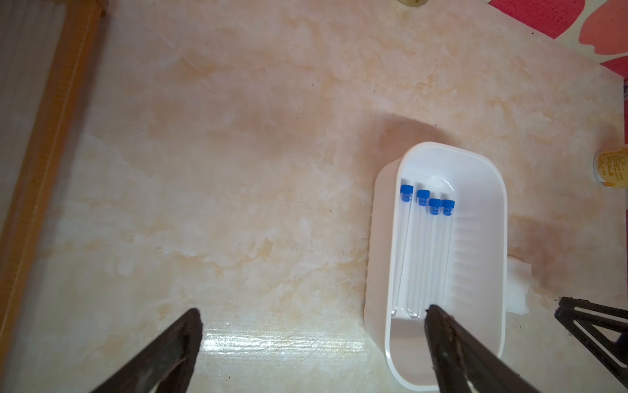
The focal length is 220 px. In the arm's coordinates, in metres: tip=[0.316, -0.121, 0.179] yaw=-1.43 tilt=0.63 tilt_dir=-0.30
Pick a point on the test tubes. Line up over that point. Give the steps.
Test tubes: at (420, 252)
Spot straight below the gripper: (267, 253)
Error right in the image ~ 0.213 m
Error up in the image ~ -0.009 m
Image right, in the arm's axes = (cos(yaw), sin(yaw)) = (cos(-1.43), sin(-1.43)) = (0.140, -0.990)
Image up, in the arm's axes = (-sin(yaw), cos(yaw)) = (0.990, 0.140)
Move = error right * image right + error up * image up = 0.213 * (0.140, -0.990) + (-0.009) * (0.990, 0.140) = (0.021, -0.212) m
Goal = tip + move = (0.316, -0.121) + (0.021, -0.212) = (0.337, -0.333) m
Length of the move = sqrt(0.021**2 + (-0.212)**2) = 0.213 m
Lined up already (within 0.02 m)? 0.213 >= 0.02, so no
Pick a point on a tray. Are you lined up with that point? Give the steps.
Tray: at (503, 237)
Spot straight below the gripper: (267, 253)
Error right in the image ~ 0.280 m
Error up in the image ~ 0.013 m
Image right, in the arm's axes = (cos(yaw), sin(yaw)) = (cos(-1.43), sin(-1.43)) = (0.140, -0.990)
Image up, in the arm's axes = (-sin(yaw), cos(yaw)) = (0.990, 0.140)
Move = error right * image right + error up * image up = 0.280 * (0.140, -0.990) + 0.013 * (0.990, 0.140) = (0.052, -0.275) m
Goal = tip + move = (0.316, -0.121) + (0.052, -0.275) = (0.368, -0.396) m
Length of the move = sqrt(0.052**2 + (-0.275)**2) = 0.280 m
Lined up (within 0.02 m)? 0.280 >= 0.02, so no
